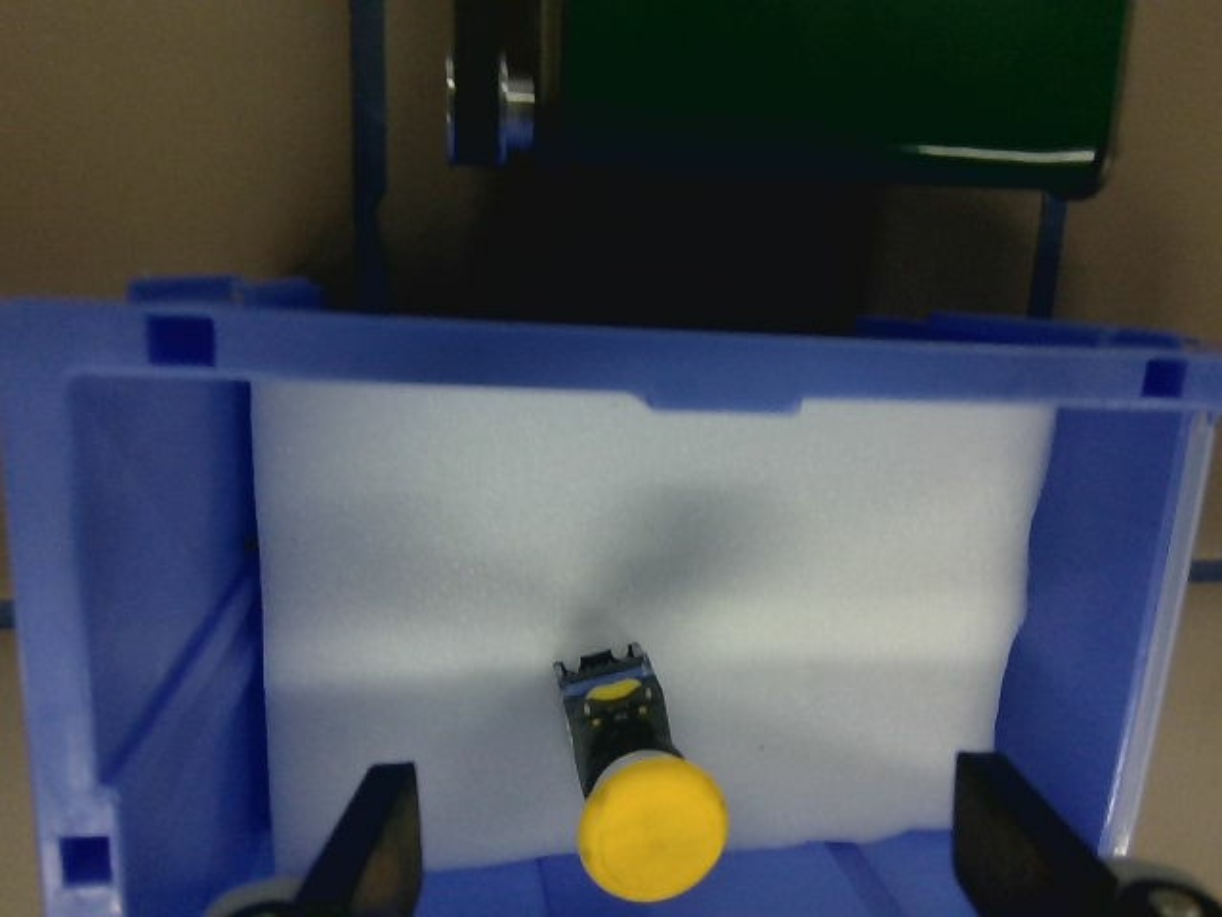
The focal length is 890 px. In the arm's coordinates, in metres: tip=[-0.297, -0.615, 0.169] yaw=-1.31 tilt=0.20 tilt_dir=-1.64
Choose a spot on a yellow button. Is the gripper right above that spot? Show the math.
Yellow button: pixel (655, 820)
Spot straight below the gripper: (574, 566)
Error right in the picture: about 0.011 m
Error up in the picture: about -0.049 m
Picture right, in the arm's axes = (cos(yaw), sin(yaw)) = (cos(-1.31), sin(-1.31)) = (0.258, -0.966)
Picture up, in the arm's axes = (-sin(yaw), cos(yaw)) = (0.966, 0.258)
Move = error right * picture right + error up * picture up = 0.011 * (0.258, -0.966) + (-0.049) * (0.966, 0.258) = (-0.044, -0.023) m
Target = tip + move = (-0.297, -0.615) + (-0.044, -0.023) = (-0.341, -0.638) m
Length of the move = sqrt((-0.044)^2 + (-0.023)^2) = 0.050 m
Lined up (within 0.02 m)? 0.050 >= 0.02, so no
